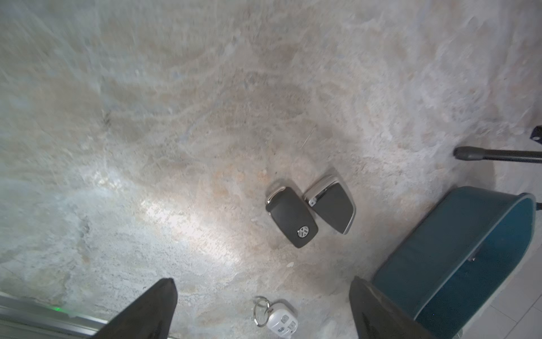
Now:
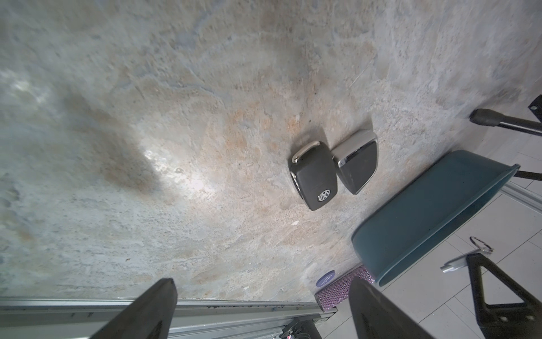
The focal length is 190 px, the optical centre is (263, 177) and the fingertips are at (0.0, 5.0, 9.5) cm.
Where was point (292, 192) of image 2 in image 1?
[278, 232]
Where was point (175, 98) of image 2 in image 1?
[178, 167]
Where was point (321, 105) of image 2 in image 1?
[282, 161]
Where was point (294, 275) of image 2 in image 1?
[310, 334]
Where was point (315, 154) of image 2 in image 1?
[282, 195]
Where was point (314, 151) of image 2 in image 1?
[281, 194]
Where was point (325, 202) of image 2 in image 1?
[307, 239]
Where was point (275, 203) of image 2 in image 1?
[264, 242]
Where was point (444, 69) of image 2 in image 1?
[390, 123]
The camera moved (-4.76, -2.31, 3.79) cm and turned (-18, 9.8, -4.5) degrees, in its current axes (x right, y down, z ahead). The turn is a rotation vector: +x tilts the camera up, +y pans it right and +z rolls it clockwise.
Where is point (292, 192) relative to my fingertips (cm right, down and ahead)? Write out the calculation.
Same point in image 1: (278, 232)
Lens distortion: small
Corrected for the turn = (278, 232) rotated by (18, -9.8, 4.5) degrees = (243, 171)
Parallax in x = 243 - 292 = -49 px
Pixels from centre = 243 - 263 = -20 px
Depth = (focal length · move right - pixels from centre · move ahead) / parallax = (190 · (-4.76) - (-20) · 3.79) / (-49) = (-904.4 - (-75.8)) / (-49) = -828.6 / (-49) = 16.9 cm
Right of the camera = (x - centre x) · depth / focal length = (292 - 263) · 16.9 / 190 = 2.6 cm
Down from the camera = (y - centre y) · depth / focal length = (192 - 177) · 16.9 / 190 = 1.3 cm
From the fingertips = (right, down, depth) - fingertips = (2.6, 1.3, 16.9) - (0.0, 5.0, 9.5) = (2.6, -3.7, 7.4) cm
Between the fingers? no
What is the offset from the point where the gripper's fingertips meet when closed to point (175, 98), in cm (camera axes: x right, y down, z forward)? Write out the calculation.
Same point in image 1: (178, 167)
Lens distortion: small
Corrected for the turn = (178, 167) rotated by (18, -9.8, 4.5) degrees = (130, 90)
Parallax in x = 130 - 175 = -45 px
Pixels from centre = 130 - 263 = -133 px
Depth = (focal length · move right - pixels from centre · move ahead) / parallax = (190 · (-4.76) - (-133) · 3.79) / (-45) = (-904.4 - (-504.07)) / (-45) = -400.33 / (-45) = 8.9 cm
Right of the camera ≈ -4.1 cm
Down from the camera ≈ -3.5 cm
From the fingertips = (right, down, depth) - fingertips = (-4.1, -3.5, 8.9) - (0.0, 5.0, 9.5) = (-4.1, -8.5, -0.6) cm
Between the fingers? no
